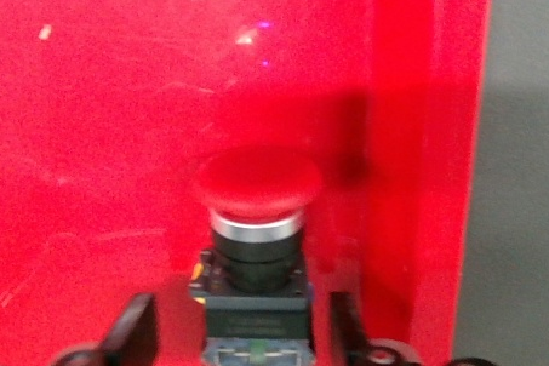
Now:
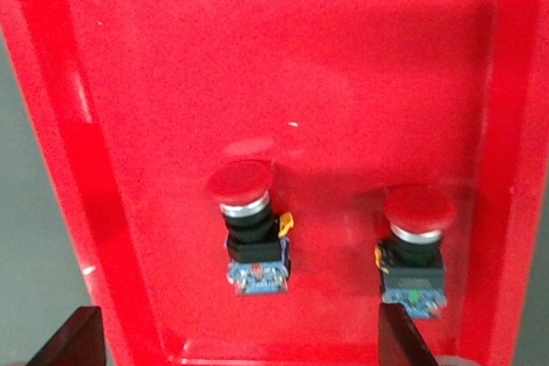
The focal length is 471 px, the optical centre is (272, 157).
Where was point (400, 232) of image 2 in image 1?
[224, 224]
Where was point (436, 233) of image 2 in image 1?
[290, 220]
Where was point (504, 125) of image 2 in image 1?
[406, 16]
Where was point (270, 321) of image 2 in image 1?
out of view
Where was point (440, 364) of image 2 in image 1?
on the gripper
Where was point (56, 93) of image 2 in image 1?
out of view
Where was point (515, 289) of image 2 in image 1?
[439, 337]
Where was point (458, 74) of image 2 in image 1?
out of view
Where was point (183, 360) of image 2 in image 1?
out of view
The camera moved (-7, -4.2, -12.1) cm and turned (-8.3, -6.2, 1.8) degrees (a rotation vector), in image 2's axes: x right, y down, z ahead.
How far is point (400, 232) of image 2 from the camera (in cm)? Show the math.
Match in image 1: (224, 224)
Lens distortion: small
With the camera's turn undone = (224, 224) rotated by (8.3, 6.2, -1.8) degrees = (276, 156)
Parallax in x = 276 - 400 = -124 px
Pixels from centre = 276 - 272 = 4 px
Depth = (focal length * move right - pixels from centre * move ahead) / parallax = (471 * (-7) - 4 * (-12.1)) / (-124) = (-3297 - (-48.4)) / (-124) = -3248.6 / (-124) = 26.2 cm
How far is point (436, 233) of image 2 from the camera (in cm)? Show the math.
Match in image 1: (290, 220)
Lens distortion: small
With the camera's turn undone = (290, 220) rotated by (8.3, 6.2, -1.8) degrees = (342, 150)
Parallax in x = 342 - 436 = -94 px
Pixels from centre = 342 - 272 = 70 px
Depth = (focal length * move right - pixels from centre * move ahead) / parallax = (471 * (-7) - 70 * (-12.1)) / (-94) = (-3297 - (-847)) / (-94) = -2450 / (-94) = 26.1 cm
